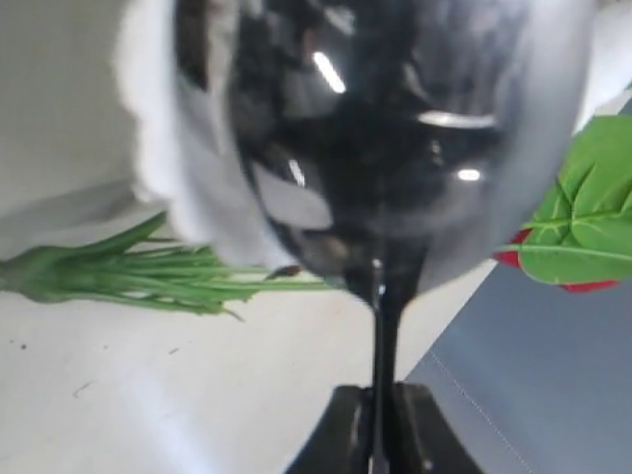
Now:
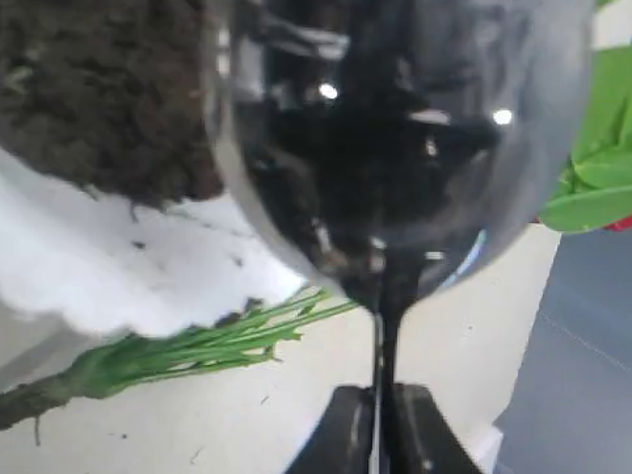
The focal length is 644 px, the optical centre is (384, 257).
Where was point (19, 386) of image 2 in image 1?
out of view
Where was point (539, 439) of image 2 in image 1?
hidden
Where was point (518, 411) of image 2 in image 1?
hidden
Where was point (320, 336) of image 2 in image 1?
[253, 303]
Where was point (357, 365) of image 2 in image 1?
[272, 342]
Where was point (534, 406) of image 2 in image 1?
hidden
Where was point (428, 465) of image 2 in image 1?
on the gripper
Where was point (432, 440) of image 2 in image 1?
on the gripper
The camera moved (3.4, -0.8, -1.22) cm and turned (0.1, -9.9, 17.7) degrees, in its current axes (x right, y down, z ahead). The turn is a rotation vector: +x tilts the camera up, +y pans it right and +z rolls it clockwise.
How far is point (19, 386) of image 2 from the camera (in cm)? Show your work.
Match in image 1: out of view, so can't triangulate
Estimated depth ≈ 20.6 cm
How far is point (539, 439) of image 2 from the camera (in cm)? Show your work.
Match in image 1: hidden, so can't triangulate
Estimated depth ≈ 120.4 cm
